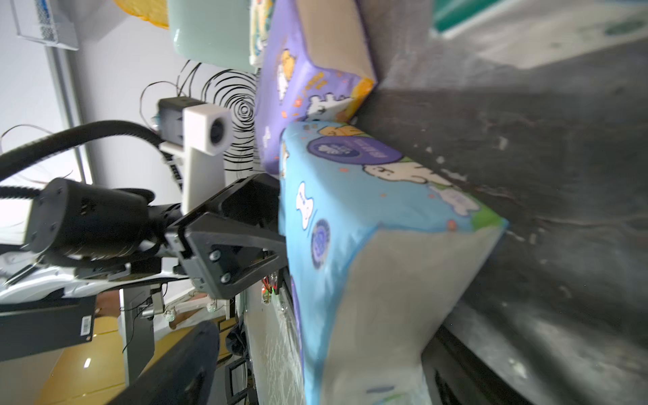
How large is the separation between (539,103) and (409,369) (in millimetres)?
103

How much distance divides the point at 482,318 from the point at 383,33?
0.17 m

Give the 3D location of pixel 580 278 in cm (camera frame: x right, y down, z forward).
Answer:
(8.6, 2.3, 7.4)

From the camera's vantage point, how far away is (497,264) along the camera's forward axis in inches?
3.75

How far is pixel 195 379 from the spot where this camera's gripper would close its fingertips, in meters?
0.05

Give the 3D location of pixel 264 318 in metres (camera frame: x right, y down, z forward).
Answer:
(-0.120, 0.248, 0.519)

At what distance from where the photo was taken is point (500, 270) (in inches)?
3.73

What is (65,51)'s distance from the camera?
458 millimetres

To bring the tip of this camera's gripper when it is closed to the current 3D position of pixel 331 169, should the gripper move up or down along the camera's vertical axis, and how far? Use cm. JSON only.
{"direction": "up", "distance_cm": 6.3}

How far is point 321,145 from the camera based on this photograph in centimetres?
12.4

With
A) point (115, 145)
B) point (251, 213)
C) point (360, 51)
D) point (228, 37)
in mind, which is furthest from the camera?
point (115, 145)

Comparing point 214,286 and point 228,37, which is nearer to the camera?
point 214,286

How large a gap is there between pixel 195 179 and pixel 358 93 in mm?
144

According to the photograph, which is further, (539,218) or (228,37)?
(228,37)

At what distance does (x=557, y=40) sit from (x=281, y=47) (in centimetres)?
14.6

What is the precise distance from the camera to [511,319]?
91 millimetres

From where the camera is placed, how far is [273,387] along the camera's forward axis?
1.484 feet

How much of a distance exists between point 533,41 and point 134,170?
2.489 feet

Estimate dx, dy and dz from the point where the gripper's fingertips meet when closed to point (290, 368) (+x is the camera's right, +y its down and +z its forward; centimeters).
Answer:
(-4.1, 18.7, 25.0)

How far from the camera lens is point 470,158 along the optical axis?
0.10 meters

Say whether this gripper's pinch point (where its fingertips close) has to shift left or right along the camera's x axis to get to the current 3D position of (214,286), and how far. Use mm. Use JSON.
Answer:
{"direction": "left", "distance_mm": 82}

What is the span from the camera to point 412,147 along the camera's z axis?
13.5cm

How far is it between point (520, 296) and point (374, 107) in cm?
13.2

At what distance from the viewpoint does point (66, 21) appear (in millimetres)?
428

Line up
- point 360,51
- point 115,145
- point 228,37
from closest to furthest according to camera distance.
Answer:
point 360,51, point 228,37, point 115,145

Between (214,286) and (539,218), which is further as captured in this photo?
(214,286)

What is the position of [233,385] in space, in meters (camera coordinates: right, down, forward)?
(-0.395, 0.804, 1.063)
